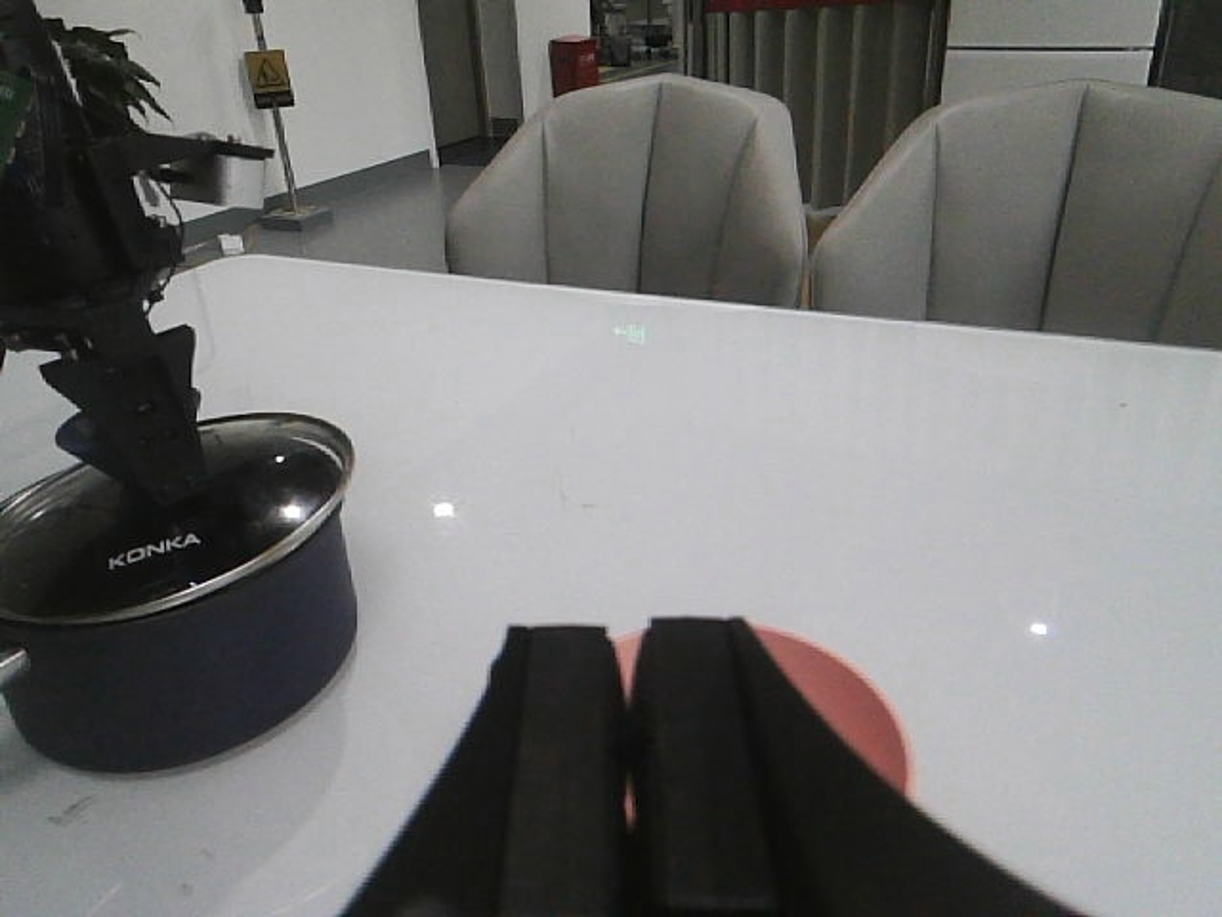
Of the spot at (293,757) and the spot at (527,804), the spot at (293,757) is lower.
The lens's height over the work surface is 0.31 meters.
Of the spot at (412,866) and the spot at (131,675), the spot at (412,866) is higher.
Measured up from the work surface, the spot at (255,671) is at 0.04 meters.
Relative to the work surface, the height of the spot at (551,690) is 0.24 meters.
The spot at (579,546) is 0.00 meters above the work surface.
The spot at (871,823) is 0.25 meters above the work surface.
